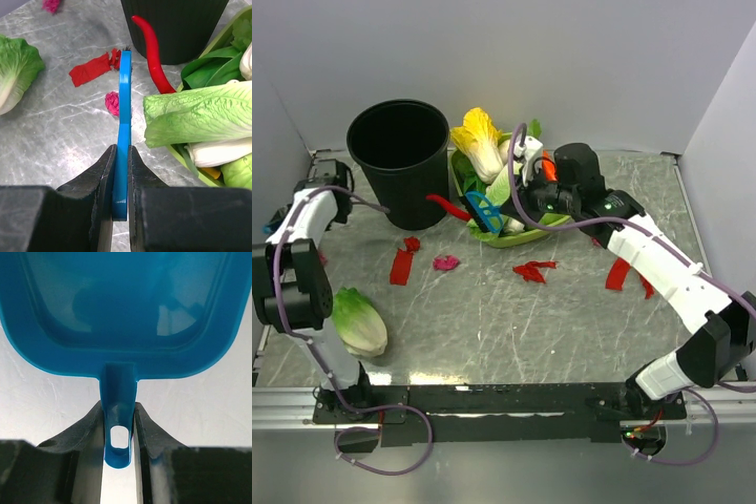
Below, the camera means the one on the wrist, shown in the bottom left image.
In terms of distance from the camera, does the blue dustpan at (120, 304) exceed the surface at (200, 420)? Reply YES or NO. Answer: NO
does the camera sit more than 18 cm from the surface at (98, 479)
Reply YES or NO. Answer: NO
At what distance from the camera does the surface at (85, 332) appear (cm)? Reply in plain English. Answer: Maybe 11.3 cm.
At what distance from the camera does the surface at (93, 316) appear (cm)? Reply in plain English. Answer: Maybe 10.9 cm.
Is the surface at (189, 287) at less than 20 cm from the camera? Reply YES or NO. Answer: YES
